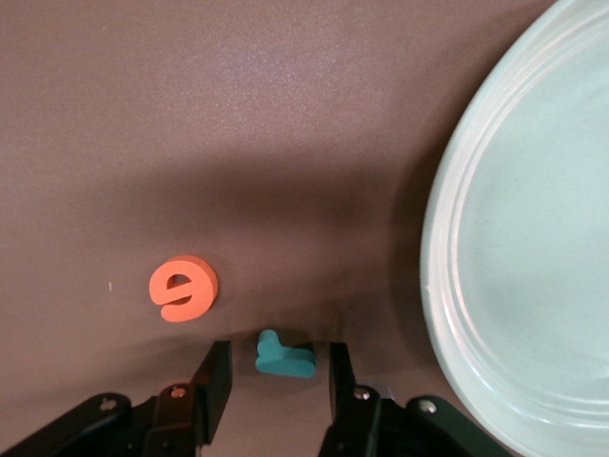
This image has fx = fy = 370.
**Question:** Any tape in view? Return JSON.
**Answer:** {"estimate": false}

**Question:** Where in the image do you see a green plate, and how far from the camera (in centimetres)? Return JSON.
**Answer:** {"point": [534, 248], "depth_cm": 15}

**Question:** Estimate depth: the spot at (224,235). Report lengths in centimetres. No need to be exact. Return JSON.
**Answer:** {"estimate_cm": 15}

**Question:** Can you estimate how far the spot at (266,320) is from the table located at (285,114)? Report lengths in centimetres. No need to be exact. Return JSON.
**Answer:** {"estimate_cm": 8}

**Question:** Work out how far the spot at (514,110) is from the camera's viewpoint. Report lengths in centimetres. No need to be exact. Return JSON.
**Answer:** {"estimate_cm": 13}

